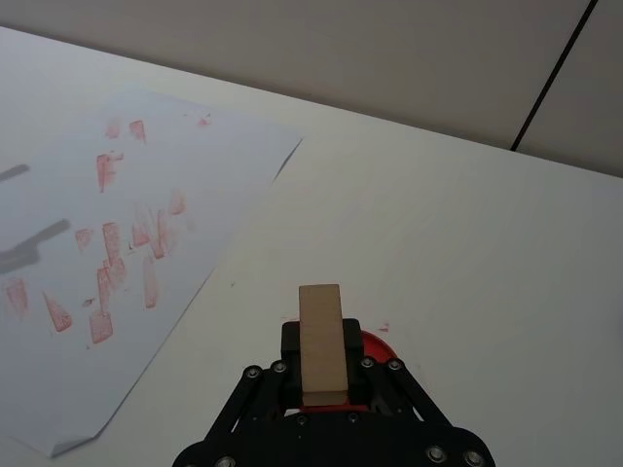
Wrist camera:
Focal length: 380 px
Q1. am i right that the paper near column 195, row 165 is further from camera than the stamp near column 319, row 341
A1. yes

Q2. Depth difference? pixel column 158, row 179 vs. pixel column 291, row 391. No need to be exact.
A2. 187 mm

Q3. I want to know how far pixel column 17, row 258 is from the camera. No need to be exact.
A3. 285 mm

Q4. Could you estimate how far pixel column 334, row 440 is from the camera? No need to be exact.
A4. 102 mm

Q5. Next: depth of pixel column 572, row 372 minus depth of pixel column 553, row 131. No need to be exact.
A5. -115 mm

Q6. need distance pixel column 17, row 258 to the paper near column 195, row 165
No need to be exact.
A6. 152 mm

